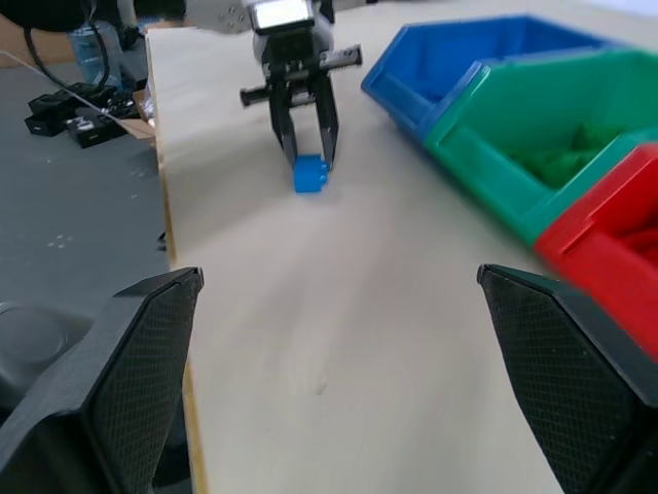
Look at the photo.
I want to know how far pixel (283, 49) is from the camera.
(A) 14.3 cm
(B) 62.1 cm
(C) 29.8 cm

C

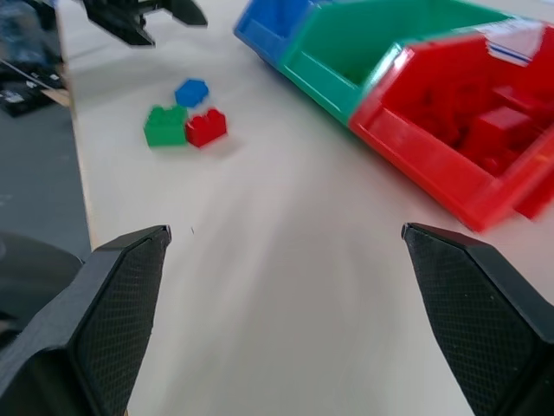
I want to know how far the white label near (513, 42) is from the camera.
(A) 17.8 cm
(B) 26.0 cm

B

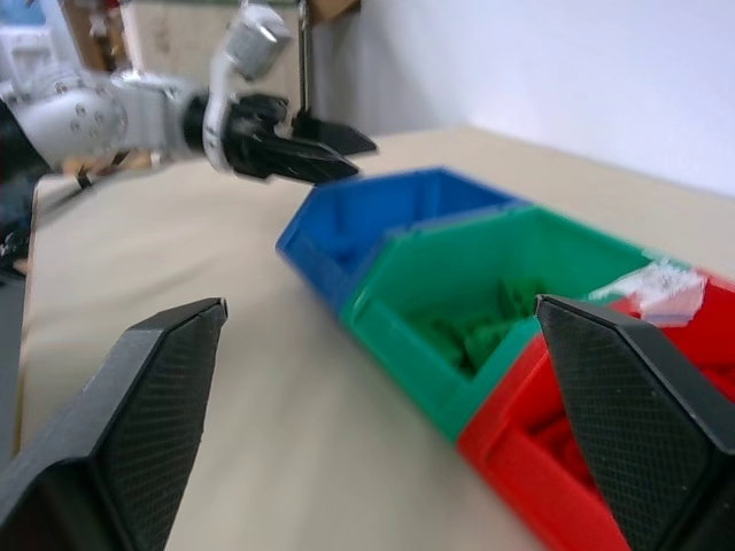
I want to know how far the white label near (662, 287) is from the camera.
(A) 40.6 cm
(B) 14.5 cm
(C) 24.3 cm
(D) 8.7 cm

C

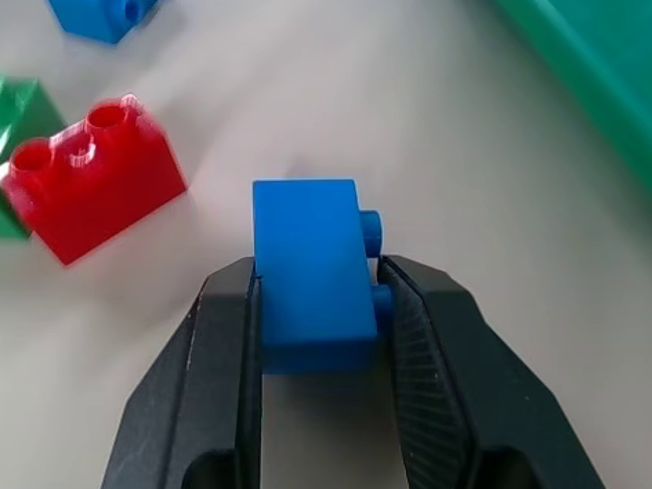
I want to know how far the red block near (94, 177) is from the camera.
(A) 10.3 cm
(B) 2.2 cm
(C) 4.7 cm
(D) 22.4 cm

A

